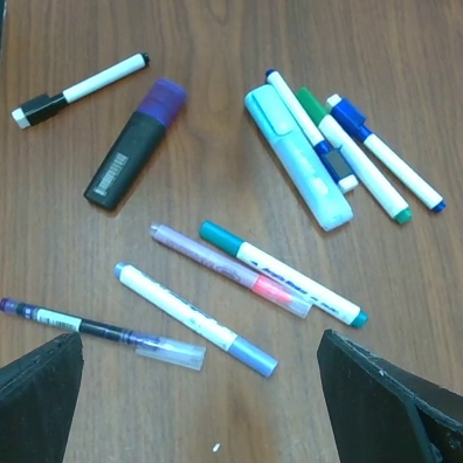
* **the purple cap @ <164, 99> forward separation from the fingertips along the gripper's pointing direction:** 0.233 meters.
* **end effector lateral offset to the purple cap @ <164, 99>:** Left 0.027 meters.
